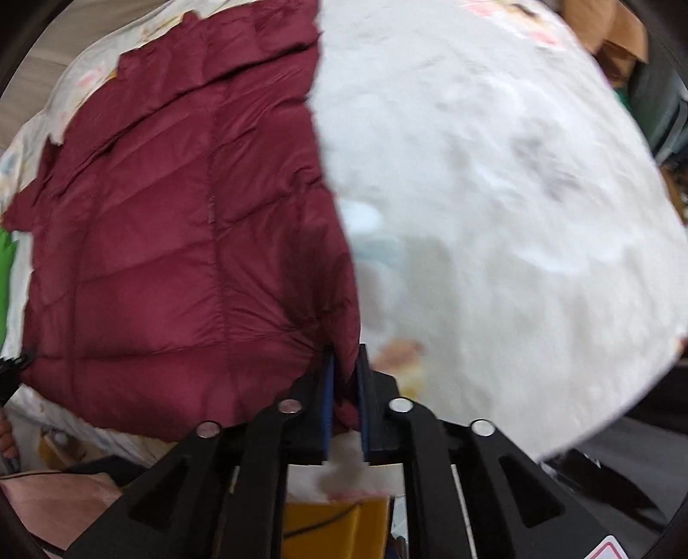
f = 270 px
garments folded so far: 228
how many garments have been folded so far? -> 228 garments
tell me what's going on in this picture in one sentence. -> a black gripper is at the edge of a maroon quilted garment spread out on a white patterned sheet, with some clutter around the sides.
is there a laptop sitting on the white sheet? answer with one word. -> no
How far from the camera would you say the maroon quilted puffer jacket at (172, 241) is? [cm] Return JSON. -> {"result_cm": 14.9}
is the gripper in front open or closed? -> it looks nearly closed, with the jaws close together at the edge of the fabric.
